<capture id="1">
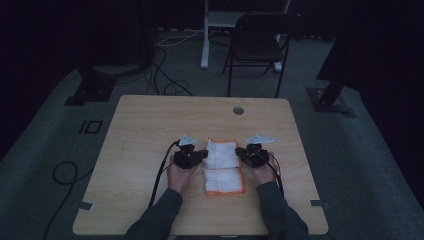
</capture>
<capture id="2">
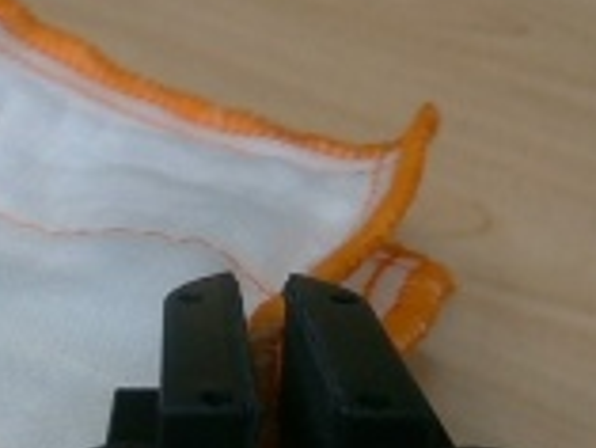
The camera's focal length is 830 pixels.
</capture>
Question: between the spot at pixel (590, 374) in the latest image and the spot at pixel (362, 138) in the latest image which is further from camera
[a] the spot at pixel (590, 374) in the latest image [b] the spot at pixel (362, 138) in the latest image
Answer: b

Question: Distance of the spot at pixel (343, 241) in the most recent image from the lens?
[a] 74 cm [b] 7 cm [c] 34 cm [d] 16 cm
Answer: d

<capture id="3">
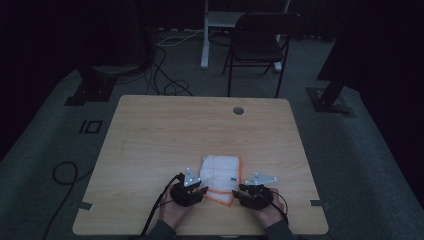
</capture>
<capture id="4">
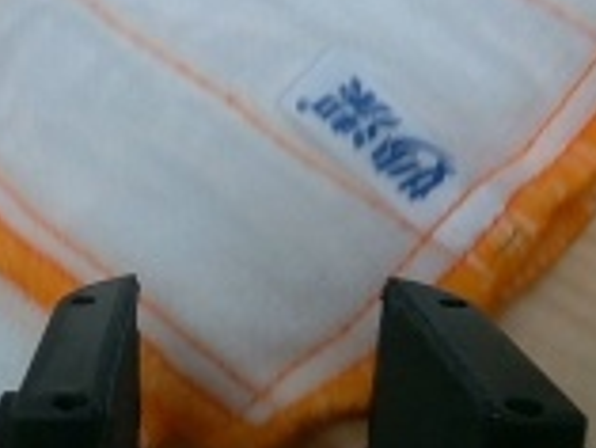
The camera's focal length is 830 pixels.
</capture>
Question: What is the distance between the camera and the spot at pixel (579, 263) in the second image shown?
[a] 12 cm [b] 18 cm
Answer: b

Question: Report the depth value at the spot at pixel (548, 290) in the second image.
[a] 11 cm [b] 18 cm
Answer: b

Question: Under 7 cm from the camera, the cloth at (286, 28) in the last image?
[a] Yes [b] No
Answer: b

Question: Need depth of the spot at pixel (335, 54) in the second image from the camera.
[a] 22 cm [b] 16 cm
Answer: a

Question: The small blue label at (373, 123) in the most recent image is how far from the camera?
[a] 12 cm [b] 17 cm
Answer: a

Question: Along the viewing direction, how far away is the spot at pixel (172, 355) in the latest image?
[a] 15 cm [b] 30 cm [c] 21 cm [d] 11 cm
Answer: d

